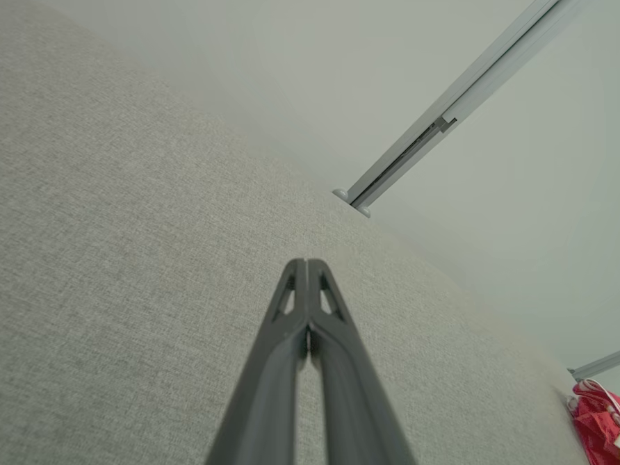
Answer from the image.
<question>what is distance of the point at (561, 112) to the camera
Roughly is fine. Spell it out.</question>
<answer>sixty-six centimetres</answer>
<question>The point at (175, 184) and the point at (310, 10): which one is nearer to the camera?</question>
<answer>the point at (175, 184)</answer>
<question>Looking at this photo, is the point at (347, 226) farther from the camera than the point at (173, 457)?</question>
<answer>yep</answer>
